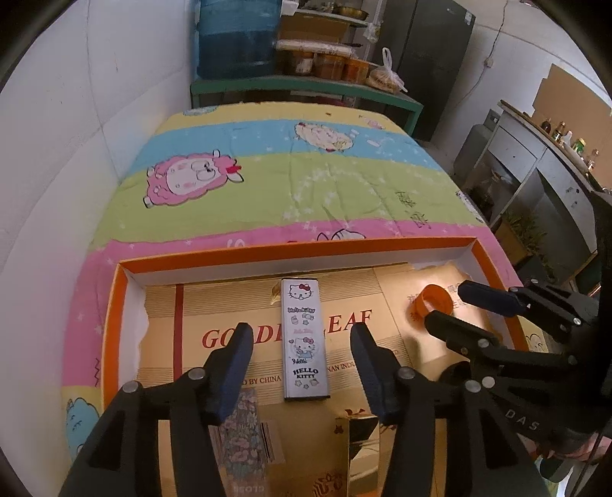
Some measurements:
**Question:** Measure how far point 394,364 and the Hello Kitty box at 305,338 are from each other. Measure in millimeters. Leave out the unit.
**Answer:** 60

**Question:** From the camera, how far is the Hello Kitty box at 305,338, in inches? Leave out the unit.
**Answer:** 5.2

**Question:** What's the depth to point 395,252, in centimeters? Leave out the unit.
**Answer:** 17.4

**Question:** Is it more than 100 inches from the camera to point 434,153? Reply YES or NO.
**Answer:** NO

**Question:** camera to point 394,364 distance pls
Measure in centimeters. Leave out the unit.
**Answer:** 8.3

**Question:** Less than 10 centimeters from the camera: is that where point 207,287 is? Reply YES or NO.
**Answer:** NO

